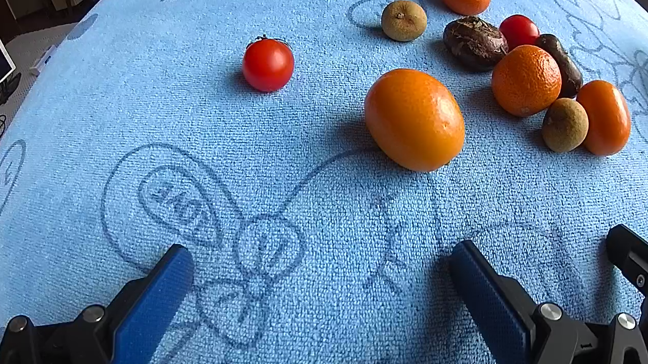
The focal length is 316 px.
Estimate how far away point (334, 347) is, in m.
0.089
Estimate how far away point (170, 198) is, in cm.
12.4
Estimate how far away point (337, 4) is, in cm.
20.5
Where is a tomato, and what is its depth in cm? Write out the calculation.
Pixel: (269, 66)
Edges: (242, 60), (294, 71)
Size in pixels = √((294 - 242)² + (71 - 60)²) = 53 px
Real size ≈ 2.6 cm
Depth = focal length · real size / size in pixels = 316 · 2.6 / 53 = 15.5 cm
